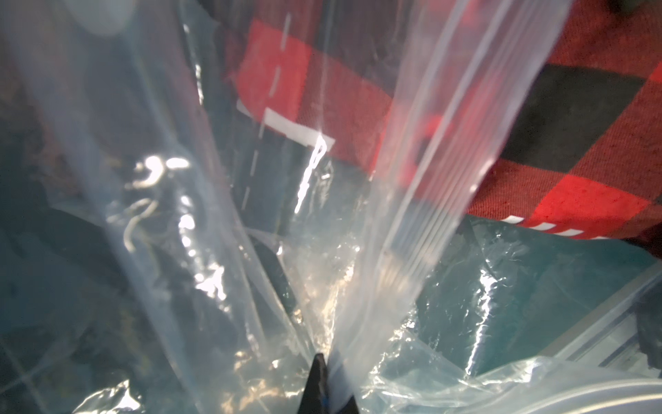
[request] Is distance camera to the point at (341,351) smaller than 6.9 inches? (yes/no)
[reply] yes
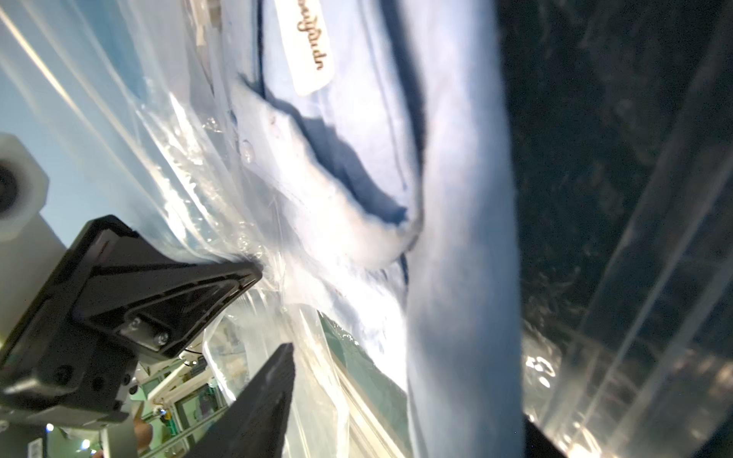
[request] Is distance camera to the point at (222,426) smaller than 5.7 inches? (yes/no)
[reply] yes
